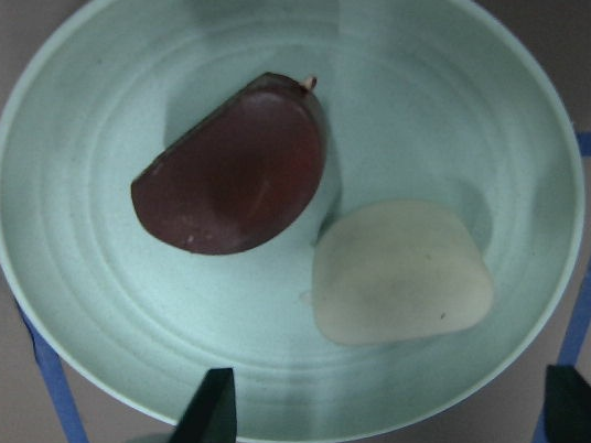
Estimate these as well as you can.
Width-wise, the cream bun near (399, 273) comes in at 5.8 centimetres.
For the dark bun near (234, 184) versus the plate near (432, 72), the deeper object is the plate.
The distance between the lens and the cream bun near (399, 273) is 16.3 centimetres.
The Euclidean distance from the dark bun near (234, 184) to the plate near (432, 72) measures 7.5 centimetres.
